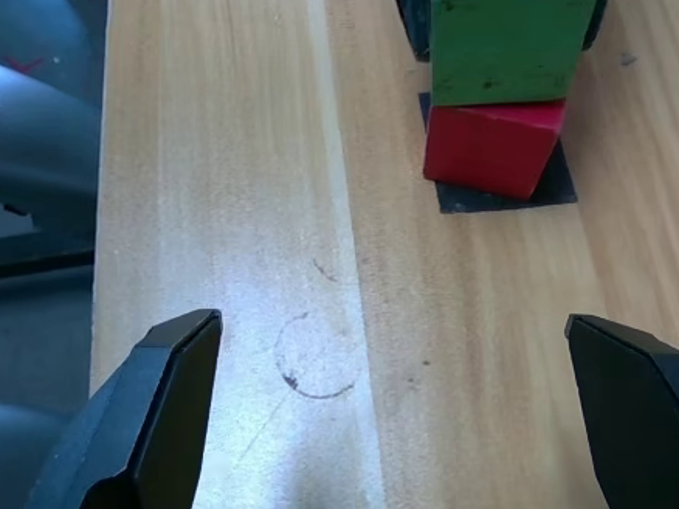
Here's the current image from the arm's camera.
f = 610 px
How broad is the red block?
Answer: 41 mm
